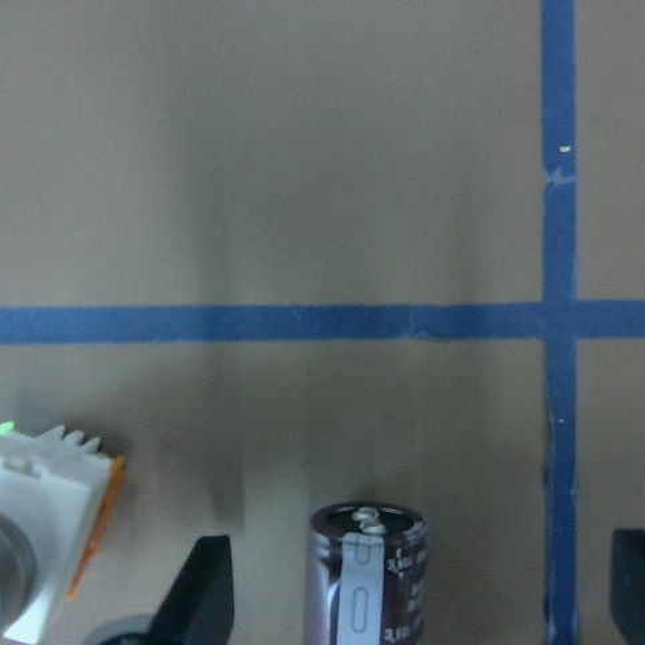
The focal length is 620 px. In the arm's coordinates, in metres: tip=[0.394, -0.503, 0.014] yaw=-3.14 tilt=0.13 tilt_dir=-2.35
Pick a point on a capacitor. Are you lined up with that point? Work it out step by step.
Capacitor: pixel (368, 544)
Where the gripper would land: (416, 547)
Gap right in the image ≈ -0.013 m
Gap up in the image ≈ 0.007 m
Image right, in the arm's axes = (cos(yaw), sin(yaw)) = (cos(-3.14), sin(-3.14)) = (-1.000, -0.002)
Image up, in the arm's axes = (-sin(yaw), cos(yaw)) = (0.002, -1.000)
Move = gap right × image right + gap up × image up = -0.013 × (-1.000, -0.002) + 0.007 × (0.002, -1.000) = (0.013, -0.007) m
New position = tip + move = (0.394, -0.503) + (0.013, -0.007) = (0.407, -0.510) m
Distance to move = √(0.013² + (-0.007)²) = 0.015 m
Lined up (within 0.02 m)? 0.015 < 0.02, so yes
